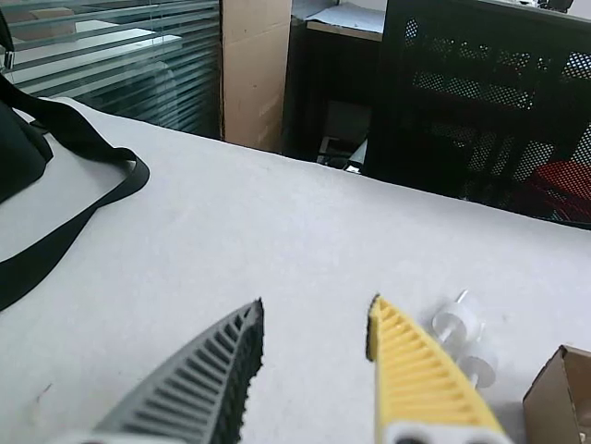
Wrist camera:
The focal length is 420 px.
the spot at pixel (115,71) camera range:
79.5 centimeters
depth excess of the spot at pixel (66,92) over the spot at pixel (188,311):
41.9 centimeters
camera depth of the spot at pixel (298,164):
48.2 centimeters
true distance the spot at pixel (401,128) to the spot at pixel (239,237):
34.4 centimeters
estimated depth of the spot at pixel (239,237):
35.6 centimeters
3D dist the spot at pixel (115,71) to the spot at pixel (377,99):
51.4 centimeters
camera range to the spot at pixel (377,99):
58.8 centimeters
the spot at pixel (401,128) depth from viewpoint:
59.6 centimeters
